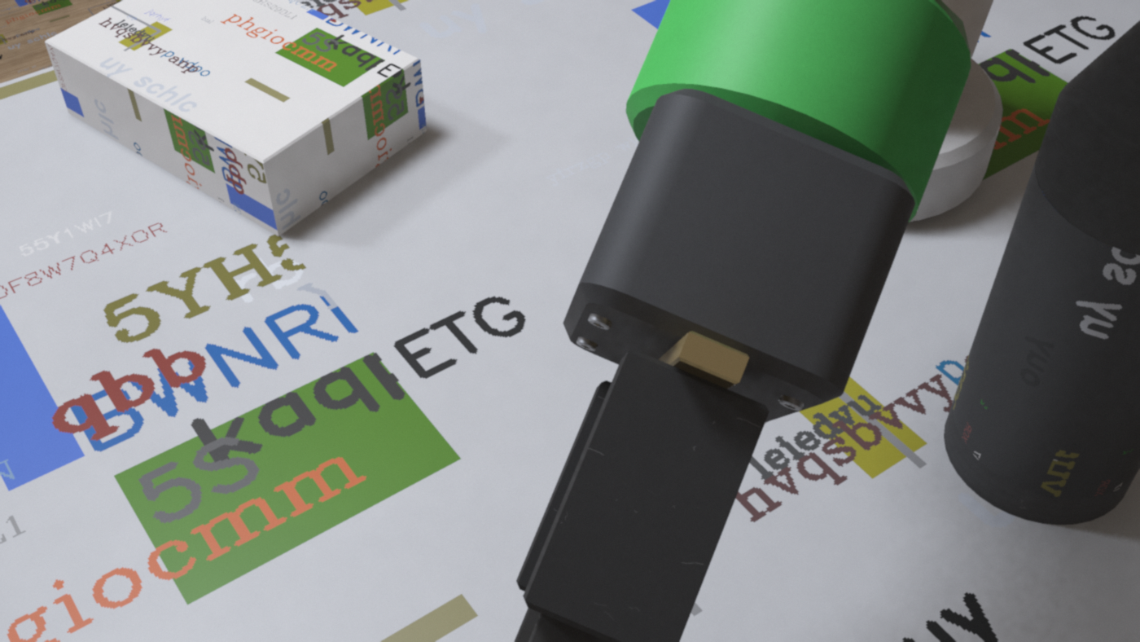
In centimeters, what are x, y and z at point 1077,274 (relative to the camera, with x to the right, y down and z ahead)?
(14.5, -1.3, 35.8)

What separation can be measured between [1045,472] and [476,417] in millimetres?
197

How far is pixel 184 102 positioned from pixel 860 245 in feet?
1.199

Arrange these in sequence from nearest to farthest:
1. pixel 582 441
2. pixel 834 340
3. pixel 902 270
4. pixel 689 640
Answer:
pixel 834 340 < pixel 582 441 < pixel 689 640 < pixel 902 270

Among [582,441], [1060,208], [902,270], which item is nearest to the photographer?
[582,441]

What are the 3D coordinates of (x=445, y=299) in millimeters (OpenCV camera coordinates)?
(-50, -9, 502)

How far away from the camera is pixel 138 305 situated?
499 millimetres

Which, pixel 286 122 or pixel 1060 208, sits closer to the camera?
pixel 1060 208

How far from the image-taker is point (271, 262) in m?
0.517

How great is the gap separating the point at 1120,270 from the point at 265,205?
328mm

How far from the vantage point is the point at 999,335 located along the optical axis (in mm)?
398

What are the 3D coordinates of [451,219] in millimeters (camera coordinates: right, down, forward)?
(-51, -43, 537)

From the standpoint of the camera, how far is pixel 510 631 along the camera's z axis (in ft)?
1.303

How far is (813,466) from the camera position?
44.5 cm

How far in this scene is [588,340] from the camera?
288 mm

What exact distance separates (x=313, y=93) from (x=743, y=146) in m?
0.326

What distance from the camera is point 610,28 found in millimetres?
642

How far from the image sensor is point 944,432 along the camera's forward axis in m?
0.454

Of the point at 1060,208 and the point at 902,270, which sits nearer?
the point at 1060,208

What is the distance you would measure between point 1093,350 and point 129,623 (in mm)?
309

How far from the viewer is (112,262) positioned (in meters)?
0.516

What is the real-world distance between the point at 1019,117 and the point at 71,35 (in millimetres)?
437
